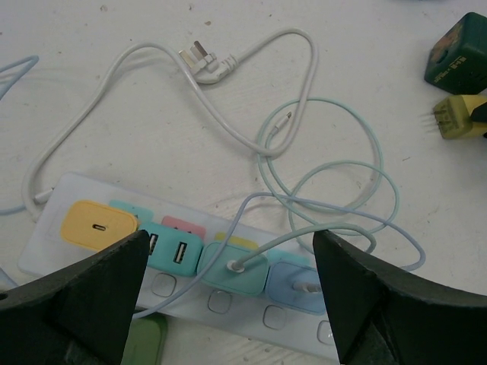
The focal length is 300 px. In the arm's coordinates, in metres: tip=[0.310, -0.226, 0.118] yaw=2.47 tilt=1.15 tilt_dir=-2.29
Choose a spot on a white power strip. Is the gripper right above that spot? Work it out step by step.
White power strip: pixel (253, 317)
Where the gripper would land: (228, 242)
Error right in the image ≈ 0.021 m
Error up in the image ≈ -0.049 m
Image right, in the arm's axes = (cos(yaw), sin(yaw)) = (cos(2.47), sin(2.47)) = (-0.783, 0.622)
Image up, in the arm's axes = (-sin(yaw), cos(yaw)) = (-0.622, -0.783)
Move = error right · image right + error up · image up = 0.021 · (-0.783, 0.622) + (-0.049) · (-0.622, -0.783) = (0.014, 0.051) m
Target = tip + move = (0.310, -0.226) + (0.014, 0.051) = (0.324, -0.175) m
Length of the move = √(0.014² + 0.051²) = 0.053 m
Lined up (within 0.02 m)? 0.053 ≥ 0.02, so no
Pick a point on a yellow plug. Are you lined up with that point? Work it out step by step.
Yellow plug: pixel (93, 226)
Where the gripper would land: (228, 242)
Error right in the image ≈ -0.082 m
Error up in the image ≈ 0.009 m
Image right, in the arm's axes = (cos(yaw), sin(yaw)) = (cos(2.47), sin(2.47)) = (-0.783, 0.622)
Image up, in the arm's axes = (-sin(yaw), cos(yaw)) = (-0.622, -0.783)
Move = error right · image right + error up · image up = -0.082 · (-0.783, 0.622) + 0.009 · (-0.622, -0.783) = (0.059, -0.058) m
Target = tip + move = (0.310, -0.226) + (0.059, -0.058) = (0.369, -0.284) m
Length of the move = √(0.059² + (-0.058)²) = 0.083 m
Lined up (within 0.02 m)? 0.083 ≥ 0.02, so no
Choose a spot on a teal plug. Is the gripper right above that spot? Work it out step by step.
Teal plug: pixel (175, 252)
Where the gripper would land: (228, 242)
Error right in the image ≈ -0.032 m
Error up in the image ≈ -0.006 m
Image right, in the arm's axes = (cos(yaw), sin(yaw)) = (cos(2.47), sin(2.47)) = (-0.783, 0.622)
Image up, in the arm's axes = (-sin(yaw), cos(yaw)) = (-0.622, -0.783)
Move = error right · image right + error up · image up = -0.032 · (-0.783, 0.622) + (-0.006) · (-0.622, -0.783) = (0.029, -0.015) m
Target = tip + move = (0.310, -0.226) + (0.029, -0.015) = (0.339, -0.241) m
Length of the move = √(0.029² + (-0.015)²) = 0.033 m
Lined up (within 0.02 m)? 0.033 ≥ 0.02, so no
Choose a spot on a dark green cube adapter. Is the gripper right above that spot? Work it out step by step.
Dark green cube adapter: pixel (457, 61)
Where the gripper would land: (228, 242)
Error right in the image ≈ 0.229 m
Error up in the image ≈ 0.187 m
Image right, in the arm's axes = (cos(yaw), sin(yaw)) = (cos(2.47), sin(2.47)) = (-0.783, 0.622)
Image up, in the arm's axes = (-sin(yaw), cos(yaw)) = (-0.622, -0.783)
Move = error right · image right + error up · image up = 0.229 · (-0.783, 0.622) + 0.187 · (-0.622, -0.783) = (-0.296, -0.004) m
Target = tip + move = (0.310, -0.226) + (-0.296, -0.004) = (0.014, -0.230) m
Length of the move = √((-0.296)² + (-0.004)²) = 0.296 m
Lined up (within 0.02 m)? 0.296 ≥ 0.02, so no
